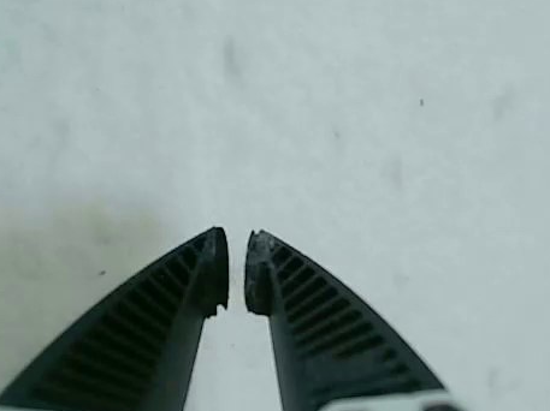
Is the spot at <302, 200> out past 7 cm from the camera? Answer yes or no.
yes

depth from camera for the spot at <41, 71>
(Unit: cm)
about 13.9 cm

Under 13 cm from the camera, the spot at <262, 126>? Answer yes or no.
no

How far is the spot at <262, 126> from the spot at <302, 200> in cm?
about 2.5 cm

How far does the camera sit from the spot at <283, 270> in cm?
about 11.6 cm

